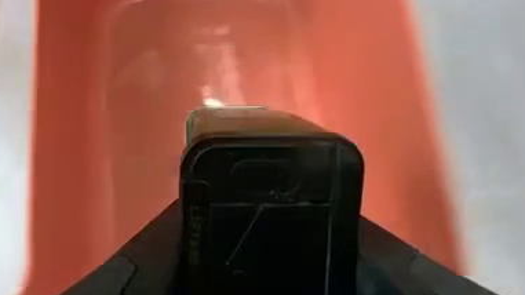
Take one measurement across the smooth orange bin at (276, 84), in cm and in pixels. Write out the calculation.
Physical size ≈ 18.8 cm
Edge pixels: (36, 95), (422, 78)
Size in pixels = √((422 − 36)² + (95 − 78)²) = 386 px
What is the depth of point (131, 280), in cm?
6.6
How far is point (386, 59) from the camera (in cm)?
21.8
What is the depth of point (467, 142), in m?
0.299
